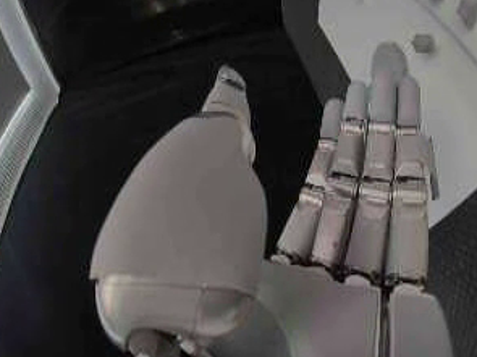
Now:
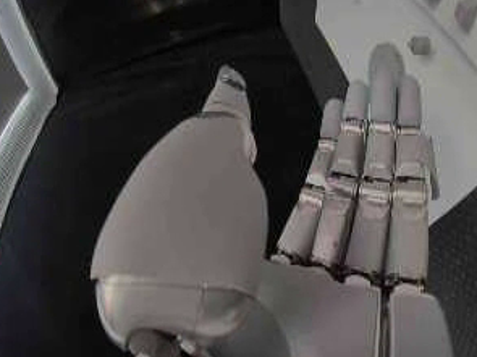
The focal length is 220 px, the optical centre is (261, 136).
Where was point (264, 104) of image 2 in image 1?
[265, 104]
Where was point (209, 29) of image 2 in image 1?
[210, 30]
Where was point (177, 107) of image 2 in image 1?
[177, 107]
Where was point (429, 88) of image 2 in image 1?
[431, 86]
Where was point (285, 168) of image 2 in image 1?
[285, 168]
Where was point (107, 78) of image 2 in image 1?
[108, 77]
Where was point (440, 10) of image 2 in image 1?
[443, 8]
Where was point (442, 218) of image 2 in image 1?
[442, 219]
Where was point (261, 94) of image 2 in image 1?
[261, 94]
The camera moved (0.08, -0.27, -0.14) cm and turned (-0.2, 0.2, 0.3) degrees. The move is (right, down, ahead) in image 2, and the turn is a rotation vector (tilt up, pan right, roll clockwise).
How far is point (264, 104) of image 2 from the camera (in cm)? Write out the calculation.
Match in image 1: (265, 104)
Lens distortion: too large to triangulate
Depth ≈ 110.6 cm
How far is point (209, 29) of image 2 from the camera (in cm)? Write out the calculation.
Match in image 1: (210, 30)
Lens distortion: too large to triangulate
Depth ≈ 135.6 cm
